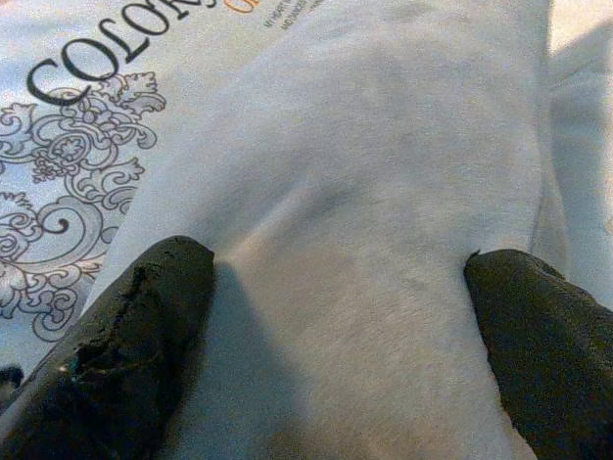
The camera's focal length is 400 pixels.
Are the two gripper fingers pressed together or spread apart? Spread apart
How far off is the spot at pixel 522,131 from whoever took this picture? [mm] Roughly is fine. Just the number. 143
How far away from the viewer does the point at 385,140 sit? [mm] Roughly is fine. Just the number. 122
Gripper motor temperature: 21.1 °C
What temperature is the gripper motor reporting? 21.1 °C
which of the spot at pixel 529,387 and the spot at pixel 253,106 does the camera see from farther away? spot at pixel 253,106
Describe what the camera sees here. Two dark, worn-looking gripper fingers reach in from the lower corners over a plain, pale piece of soft fabric. Behind it on the left is a pale surface printed with curling scrollwork and some lettering, most of it dark with a little orange.
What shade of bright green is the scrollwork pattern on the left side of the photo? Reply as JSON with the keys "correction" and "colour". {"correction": "The scrollwork pattern is not green.", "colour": "dark grey outlines on a pale background"}
